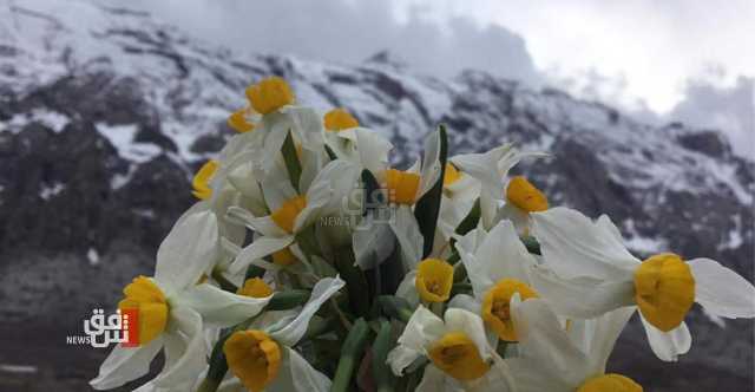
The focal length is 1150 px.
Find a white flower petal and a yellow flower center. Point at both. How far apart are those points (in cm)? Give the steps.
White flower petal: pixel (582, 246), depth ≈ 21.5 cm
Yellow flower center: pixel (664, 291), depth ≈ 20.6 cm
Offset across the image ≈ 1.5 cm
Depth offset = 21.5 - 20.6 = 0.9 cm
Total distance = √(offset across the image² + depth offset²) = √(1.5² + 0.9²) = 1.7 cm
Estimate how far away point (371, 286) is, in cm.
24.2
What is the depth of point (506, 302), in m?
0.216
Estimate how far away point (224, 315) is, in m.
0.221
